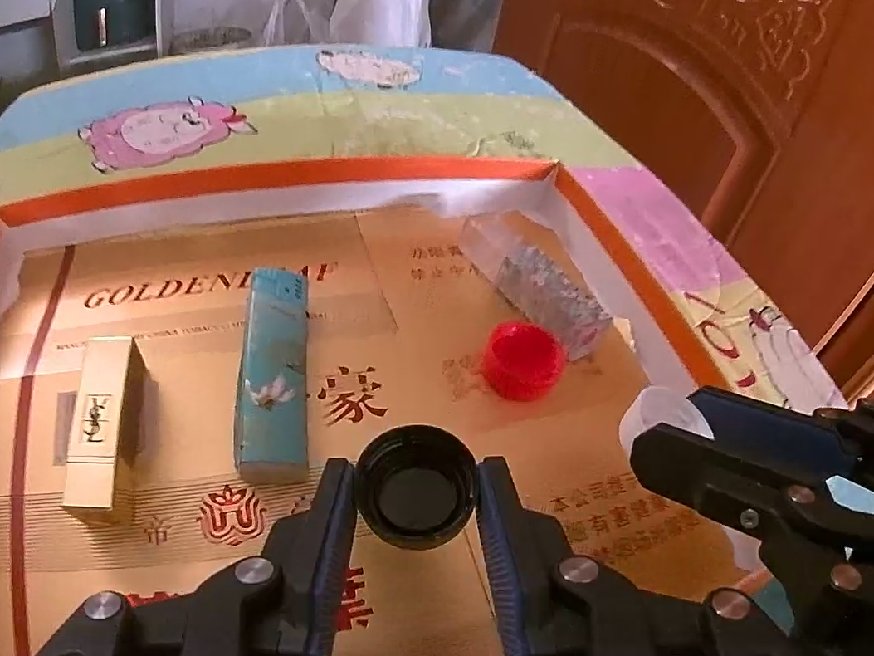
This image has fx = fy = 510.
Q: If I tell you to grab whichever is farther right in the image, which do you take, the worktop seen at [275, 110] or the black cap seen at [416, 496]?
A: the black cap
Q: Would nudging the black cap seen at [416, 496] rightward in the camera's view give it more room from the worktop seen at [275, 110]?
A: yes
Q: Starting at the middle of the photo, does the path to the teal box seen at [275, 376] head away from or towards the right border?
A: away from
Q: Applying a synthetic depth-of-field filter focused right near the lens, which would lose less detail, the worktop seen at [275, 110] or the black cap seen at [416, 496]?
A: the black cap
